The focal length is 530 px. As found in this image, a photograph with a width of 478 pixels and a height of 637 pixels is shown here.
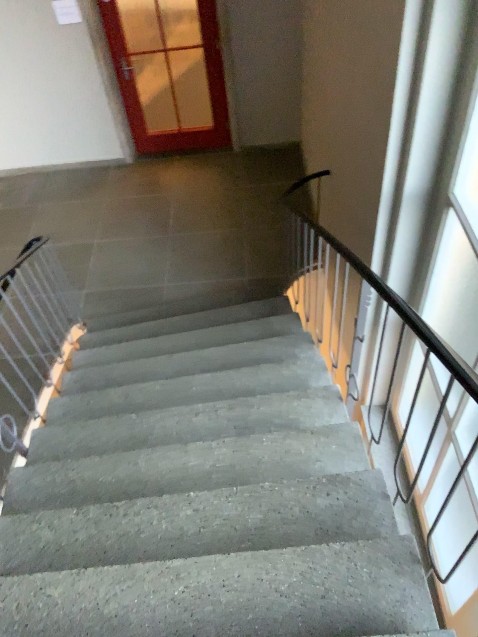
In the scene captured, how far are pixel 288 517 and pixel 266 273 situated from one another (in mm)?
2824

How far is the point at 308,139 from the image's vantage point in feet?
15.0

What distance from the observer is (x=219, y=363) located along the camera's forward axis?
10.8ft

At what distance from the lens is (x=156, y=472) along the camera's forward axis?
2.35 metres

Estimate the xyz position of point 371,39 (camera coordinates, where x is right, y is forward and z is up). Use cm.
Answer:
(62, 247, 126)

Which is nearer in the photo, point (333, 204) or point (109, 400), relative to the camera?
point (109, 400)

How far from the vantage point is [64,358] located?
132 inches

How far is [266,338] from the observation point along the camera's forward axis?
3545mm

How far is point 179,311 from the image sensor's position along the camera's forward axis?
4.23m

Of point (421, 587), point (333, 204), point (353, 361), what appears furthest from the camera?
point (333, 204)

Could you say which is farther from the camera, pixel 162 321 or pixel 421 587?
pixel 162 321

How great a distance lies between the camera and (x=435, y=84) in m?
2.05

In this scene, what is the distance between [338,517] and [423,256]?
129 centimetres

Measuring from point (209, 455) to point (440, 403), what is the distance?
1166 mm

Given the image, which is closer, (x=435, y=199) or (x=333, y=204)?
(x=435, y=199)

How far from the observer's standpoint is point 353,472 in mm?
2221

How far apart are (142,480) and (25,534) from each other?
50 centimetres

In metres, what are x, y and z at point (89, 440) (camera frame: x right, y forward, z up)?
(-0.74, 2.68, -0.65)

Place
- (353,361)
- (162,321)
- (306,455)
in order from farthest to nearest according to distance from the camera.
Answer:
(162,321) > (353,361) > (306,455)

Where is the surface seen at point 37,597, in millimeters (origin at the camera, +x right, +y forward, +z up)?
(-666, 1771, -948)

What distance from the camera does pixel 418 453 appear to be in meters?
2.69

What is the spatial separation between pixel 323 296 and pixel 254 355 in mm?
577

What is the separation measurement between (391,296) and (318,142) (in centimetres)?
244
